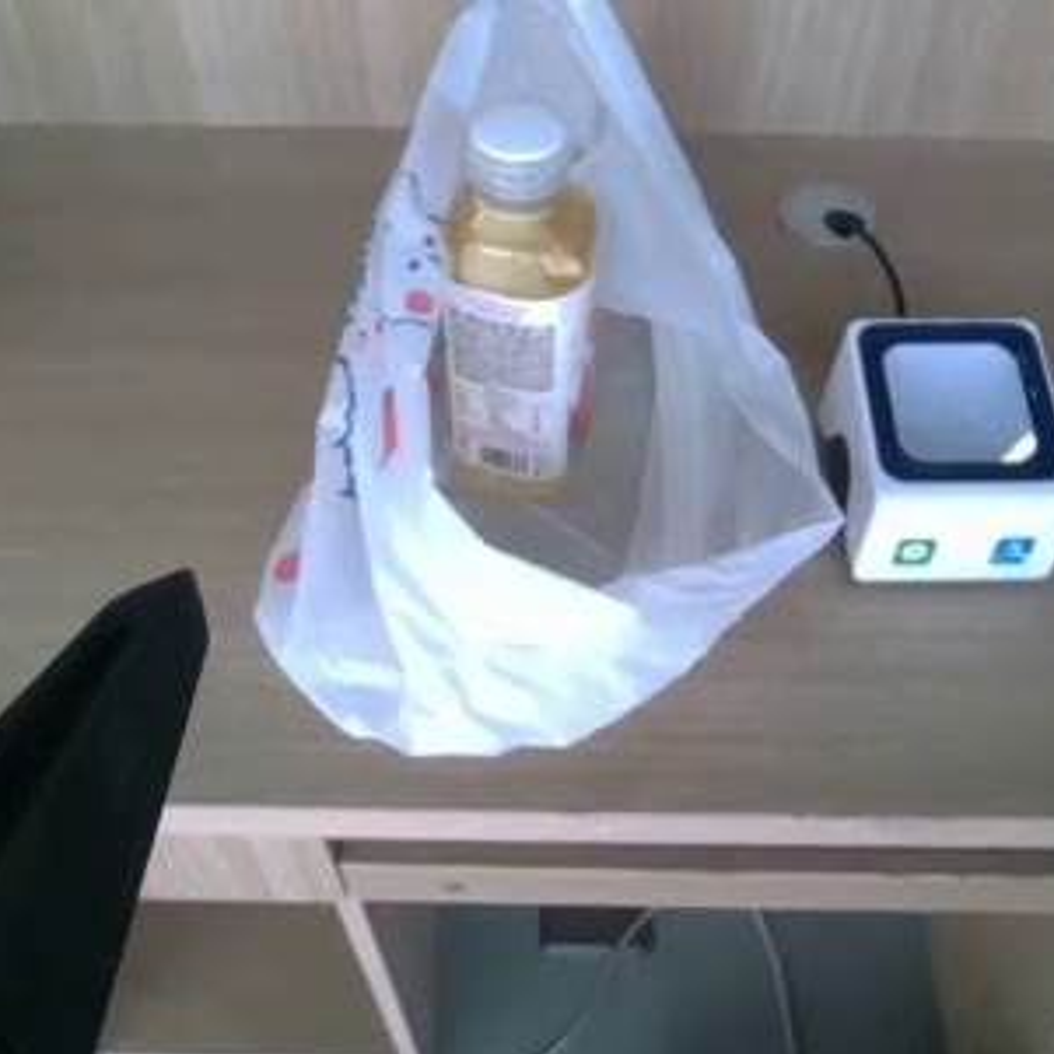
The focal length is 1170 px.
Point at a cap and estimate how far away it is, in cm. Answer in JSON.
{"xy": [519, 138], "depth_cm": 43.6}
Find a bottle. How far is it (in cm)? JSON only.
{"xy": [519, 225], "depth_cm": 45.3}
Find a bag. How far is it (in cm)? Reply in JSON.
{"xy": [474, 646], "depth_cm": 42.5}
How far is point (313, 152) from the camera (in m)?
0.726
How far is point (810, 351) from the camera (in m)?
0.630
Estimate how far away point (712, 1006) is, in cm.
115.2
